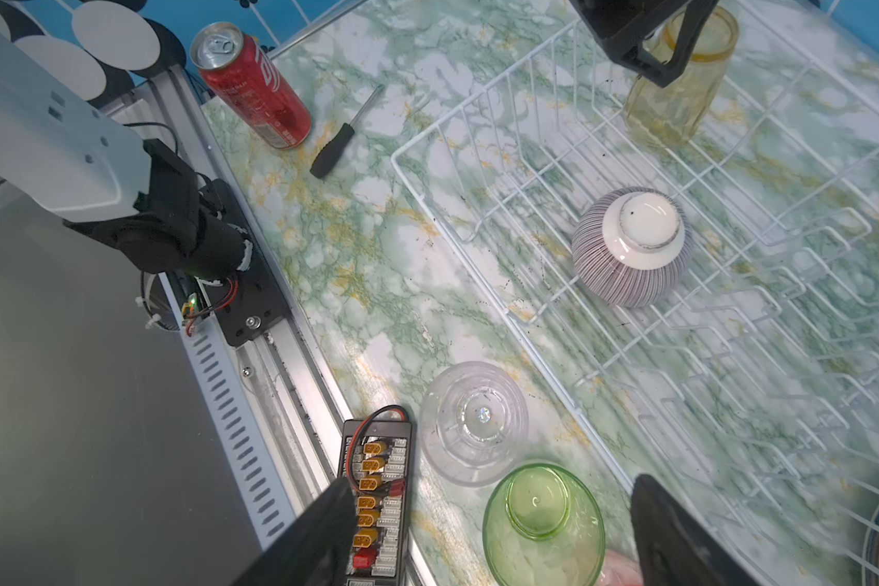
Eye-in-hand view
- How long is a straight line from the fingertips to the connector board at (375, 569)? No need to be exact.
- 288mm
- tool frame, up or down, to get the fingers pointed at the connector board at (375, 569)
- down
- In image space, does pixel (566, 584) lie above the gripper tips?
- no
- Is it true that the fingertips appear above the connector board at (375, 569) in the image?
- yes
